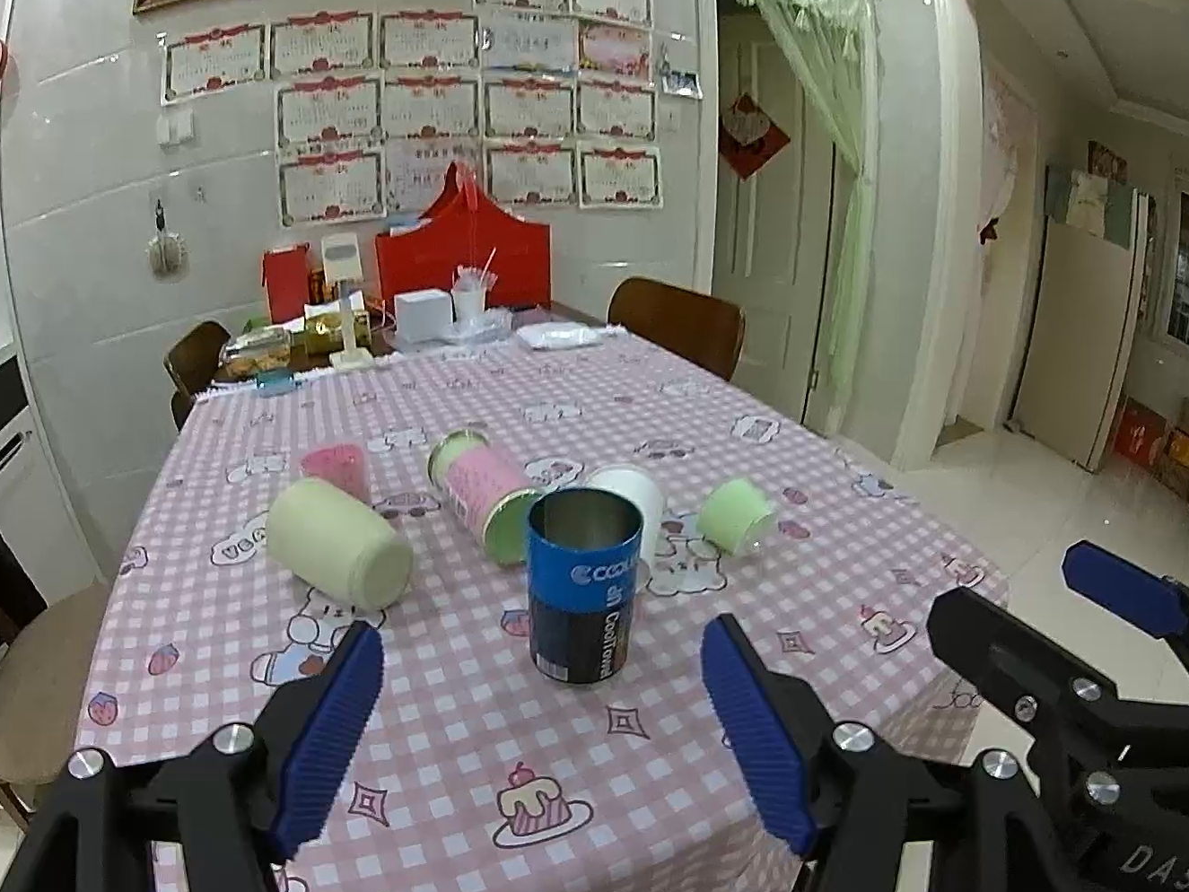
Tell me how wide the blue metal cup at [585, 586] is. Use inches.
2.4 in
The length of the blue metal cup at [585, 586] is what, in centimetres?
12.4 cm
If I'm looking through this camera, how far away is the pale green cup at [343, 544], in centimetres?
37.1 cm
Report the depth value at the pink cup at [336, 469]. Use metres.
0.460 m
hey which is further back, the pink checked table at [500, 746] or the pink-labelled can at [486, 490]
the pink-labelled can
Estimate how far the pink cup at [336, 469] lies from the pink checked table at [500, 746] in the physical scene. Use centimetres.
27.8 cm
